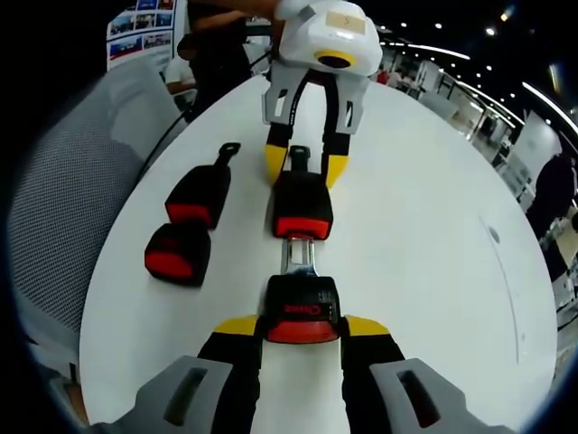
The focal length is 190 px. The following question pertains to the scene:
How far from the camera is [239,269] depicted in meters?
0.152

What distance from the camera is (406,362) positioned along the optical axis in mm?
51

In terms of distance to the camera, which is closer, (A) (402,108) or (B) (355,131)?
(B) (355,131)

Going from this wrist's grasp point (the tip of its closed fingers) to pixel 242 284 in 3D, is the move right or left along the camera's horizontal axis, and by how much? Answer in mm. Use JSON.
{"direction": "left", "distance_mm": 46}

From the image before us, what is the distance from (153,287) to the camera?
0.128 meters

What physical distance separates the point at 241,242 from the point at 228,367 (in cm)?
12.2

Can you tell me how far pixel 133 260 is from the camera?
0.138m

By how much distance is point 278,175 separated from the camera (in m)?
0.192

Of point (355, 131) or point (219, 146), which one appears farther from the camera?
point (219, 146)

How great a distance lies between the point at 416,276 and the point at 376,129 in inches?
13.92

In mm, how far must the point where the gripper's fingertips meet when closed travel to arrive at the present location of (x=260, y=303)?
33

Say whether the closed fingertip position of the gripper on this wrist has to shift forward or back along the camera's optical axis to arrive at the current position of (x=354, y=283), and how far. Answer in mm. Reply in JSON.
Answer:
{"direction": "forward", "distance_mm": 30}

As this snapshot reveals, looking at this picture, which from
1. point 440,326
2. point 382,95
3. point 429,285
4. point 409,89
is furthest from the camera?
point 409,89

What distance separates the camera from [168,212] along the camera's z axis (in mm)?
150

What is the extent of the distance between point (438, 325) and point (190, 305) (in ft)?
0.749

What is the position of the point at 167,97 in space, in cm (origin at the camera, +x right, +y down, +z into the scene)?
(-25.3, -25.3, 25.3)

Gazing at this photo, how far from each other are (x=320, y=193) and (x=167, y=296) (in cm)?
16.3

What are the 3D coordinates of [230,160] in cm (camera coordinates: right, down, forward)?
(-8.7, -8.7, 23.9)

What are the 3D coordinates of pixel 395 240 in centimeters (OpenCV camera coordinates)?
(10.9, 1.6, 18.9)

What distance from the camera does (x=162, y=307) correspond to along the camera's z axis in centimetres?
12.0

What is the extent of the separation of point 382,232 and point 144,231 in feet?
0.842

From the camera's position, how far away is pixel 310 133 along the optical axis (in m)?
0.313

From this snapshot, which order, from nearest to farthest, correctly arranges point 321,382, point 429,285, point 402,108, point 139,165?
point 321,382 < point 429,285 < point 139,165 < point 402,108

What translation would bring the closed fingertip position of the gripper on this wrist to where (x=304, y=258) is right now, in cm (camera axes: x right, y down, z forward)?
(0.4, -3.4, 3.4)

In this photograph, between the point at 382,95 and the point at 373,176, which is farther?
the point at 382,95

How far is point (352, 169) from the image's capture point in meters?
0.257

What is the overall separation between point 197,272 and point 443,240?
0.280 m
